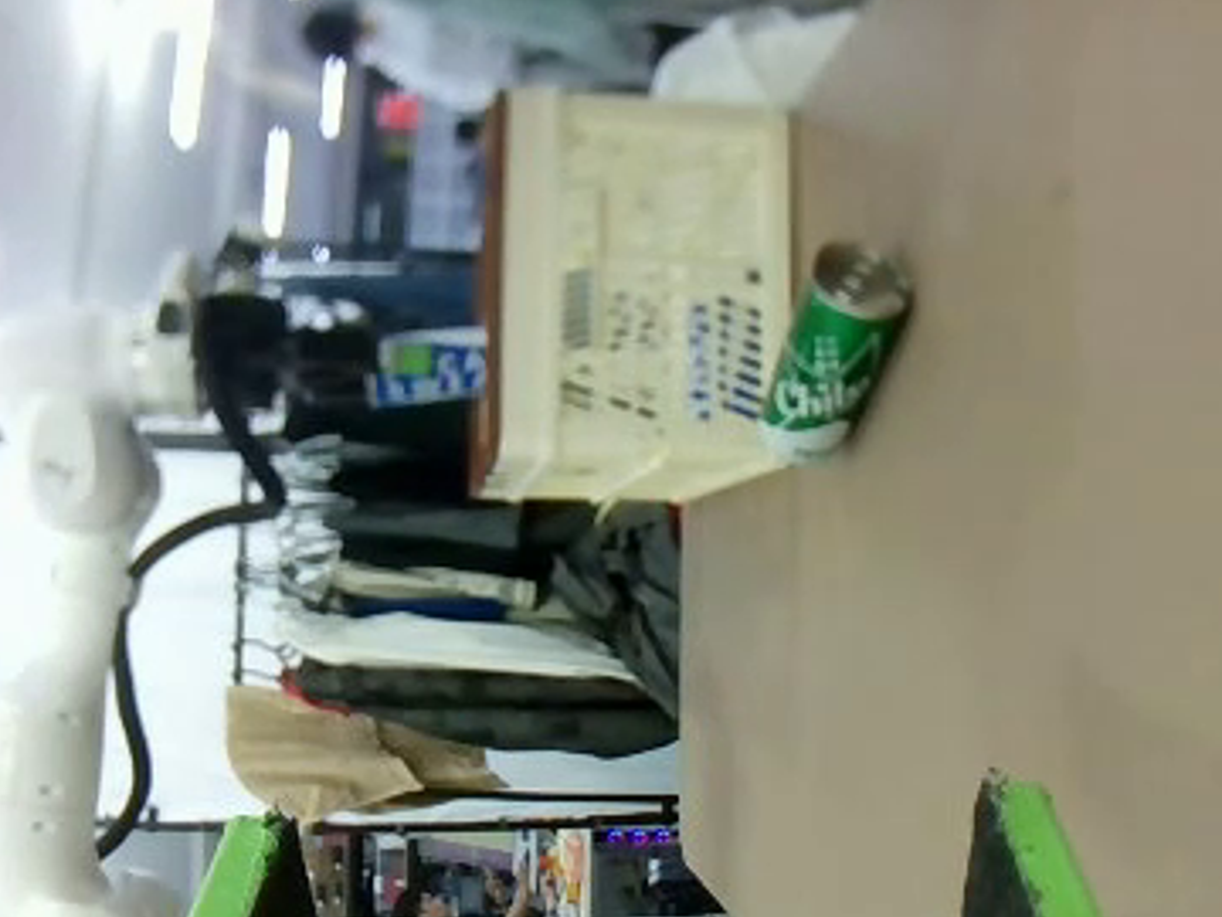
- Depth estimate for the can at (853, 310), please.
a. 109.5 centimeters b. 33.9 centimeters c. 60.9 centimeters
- c
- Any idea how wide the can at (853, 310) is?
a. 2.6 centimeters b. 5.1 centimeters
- b
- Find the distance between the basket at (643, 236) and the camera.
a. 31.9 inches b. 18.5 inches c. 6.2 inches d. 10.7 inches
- a
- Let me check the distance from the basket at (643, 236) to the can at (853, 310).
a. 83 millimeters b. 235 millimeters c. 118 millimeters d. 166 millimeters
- b
